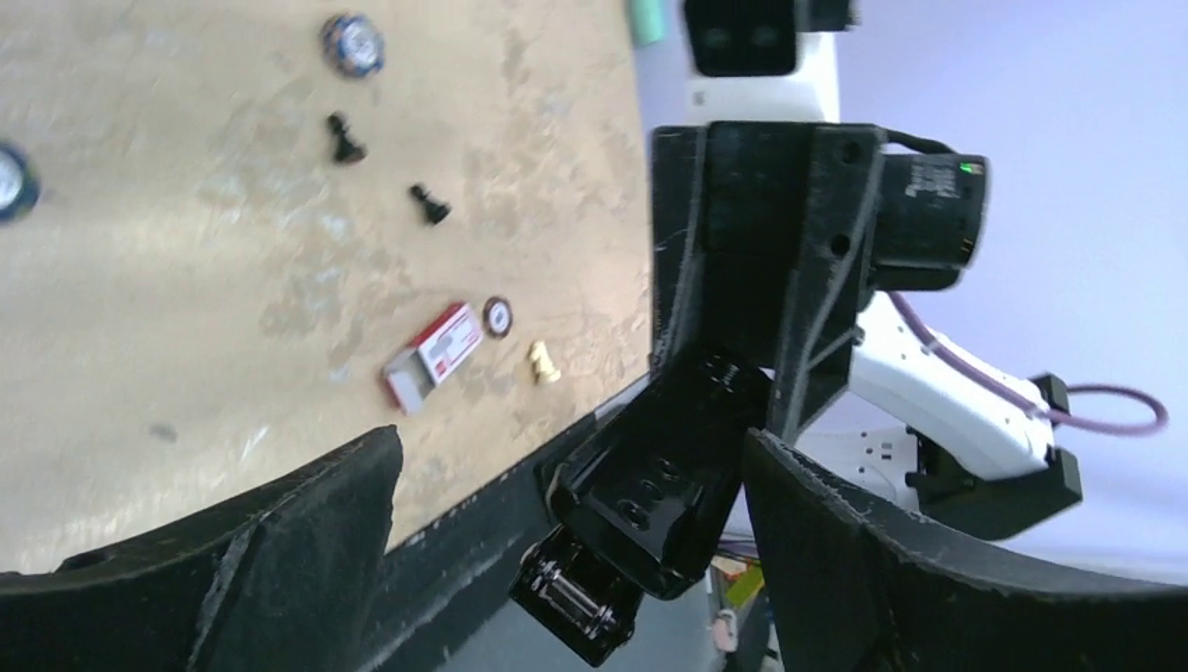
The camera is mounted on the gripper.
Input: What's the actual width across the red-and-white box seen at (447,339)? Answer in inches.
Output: About 1.6 in.
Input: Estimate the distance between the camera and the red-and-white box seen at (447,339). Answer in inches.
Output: I'd estimate 19.2 in.
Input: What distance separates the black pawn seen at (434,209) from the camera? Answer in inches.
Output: Approximately 18.8 in.
